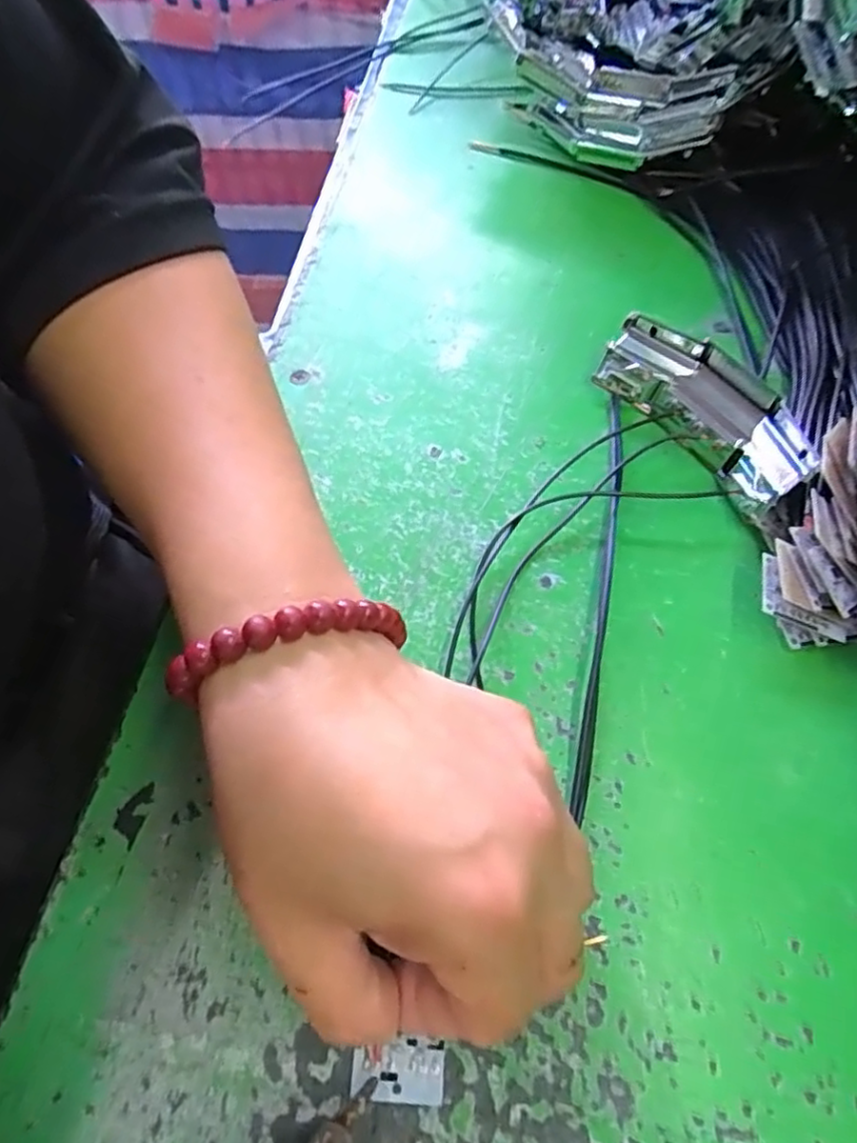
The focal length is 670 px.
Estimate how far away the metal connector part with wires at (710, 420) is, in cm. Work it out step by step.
Edges: (623, 321), (808, 480)
Real size: about 10.0 cm
Apparent size = sqrt((808 - 623)^2 + (480 - 321)^2) = 244 px
Distance = focal length * real size / apparent size = 670 * 10.0 / 244 = 27.5 cm
